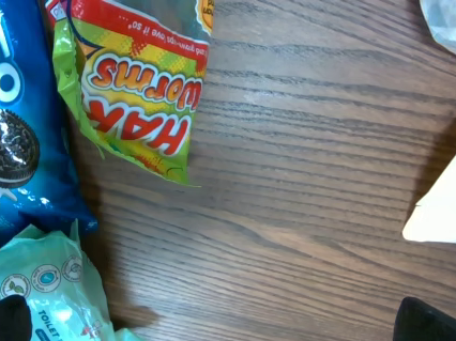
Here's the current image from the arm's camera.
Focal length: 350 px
Q1. Turning the image 90 degrees clockwise, in which half would the teal packet @ [41, 268] land, bottom or top?
A1. top

Q2. To slide the teal packet @ [41, 268] away from the centre of the photo, which side of it should you push on, right or left?
A2. right

